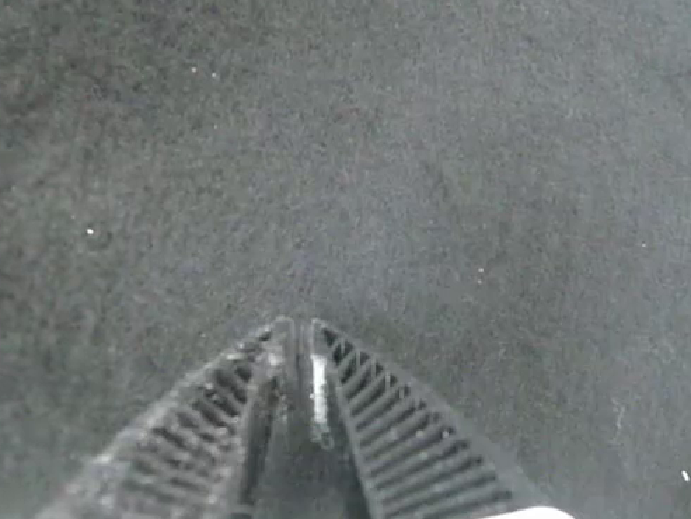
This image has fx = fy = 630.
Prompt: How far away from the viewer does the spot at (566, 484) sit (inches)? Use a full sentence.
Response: Relative to the camera, the spot at (566, 484) sits at a depth of 7.0 inches.

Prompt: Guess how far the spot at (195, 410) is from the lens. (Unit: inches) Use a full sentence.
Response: From the lens, the spot at (195, 410) is about 4.1 inches away.

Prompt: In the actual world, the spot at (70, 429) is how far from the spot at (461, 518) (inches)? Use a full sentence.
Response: The spot at (70, 429) and the spot at (461, 518) are 3.7 inches apart.

